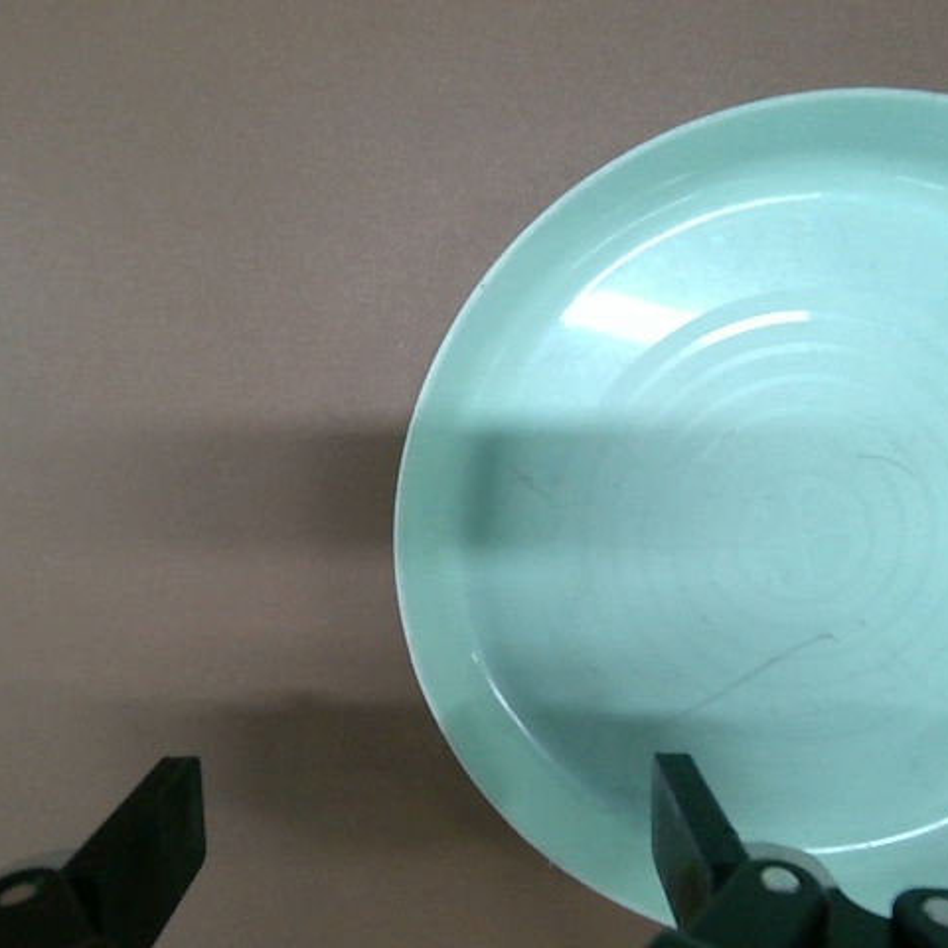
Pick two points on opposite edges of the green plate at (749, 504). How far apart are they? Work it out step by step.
True size: about 17.0 cm
Opposite edges: (748, 107), (748, 838)
Size in pixels = 838 - 107 = 731 px
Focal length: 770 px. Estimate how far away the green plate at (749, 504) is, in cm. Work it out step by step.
Depth = focal length * true size / size in pixels = 770 * 17.0 / 731 = 17.9 cm
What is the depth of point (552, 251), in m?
0.169
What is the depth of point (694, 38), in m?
0.163
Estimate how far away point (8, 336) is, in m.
0.184
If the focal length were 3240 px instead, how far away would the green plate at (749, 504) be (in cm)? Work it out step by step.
Depth = focal length * true size / size in pixels = 3240 * 17.0 / 731 = 75.3 cm
